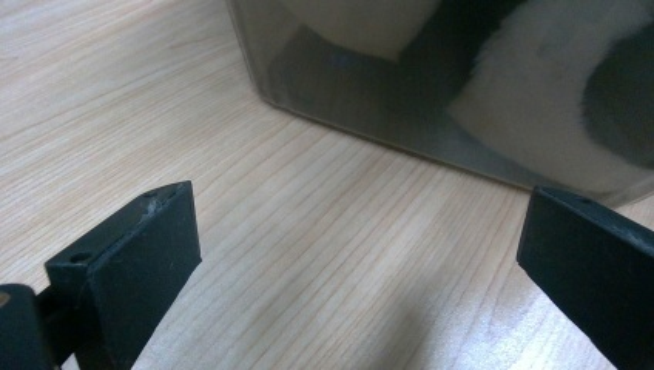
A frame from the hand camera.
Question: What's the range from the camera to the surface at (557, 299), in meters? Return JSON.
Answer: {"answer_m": 0.080}

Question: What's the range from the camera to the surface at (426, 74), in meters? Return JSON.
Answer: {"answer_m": 0.121}

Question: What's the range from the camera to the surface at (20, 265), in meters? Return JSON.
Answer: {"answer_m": 0.129}

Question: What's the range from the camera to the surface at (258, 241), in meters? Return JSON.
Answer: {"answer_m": 0.138}

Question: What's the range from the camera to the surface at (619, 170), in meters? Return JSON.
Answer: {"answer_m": 0.115}

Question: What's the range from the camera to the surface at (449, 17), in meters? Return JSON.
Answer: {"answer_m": 0.101}

